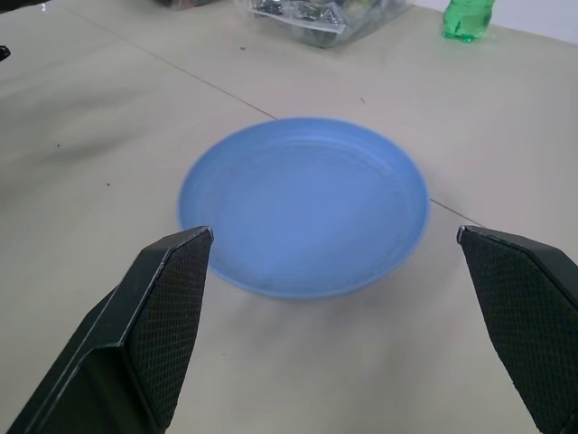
Operator: How far off is the spot at [130, 153] from whoever took this picture? Answer in mm. Leave out the unit.
Robot: 361
Operator: Where along the depth axis is the spot at [529, 387], counting from the camera? Answer in mm. Leave out the unit.
Robot: 72
Operator: What distance separates the spot at [466, 14] from the camera? Answer in mm. Leave out the unit.
Robot: 482
Operator: What's the length of the vector from the spot at [130, 153] to the spot at [243, 248]? Answer in mm. Leave out the unit.
Robot: 178
Operator: is the spot at [167, 363] closer than 200 millimetres to the camera
Robot: Yes
Operator: Report the point-to-point distance between the spot at [167, 363] and the spot at [529, 387]. Answer in mm. Leave out the unit.
Robot: 73
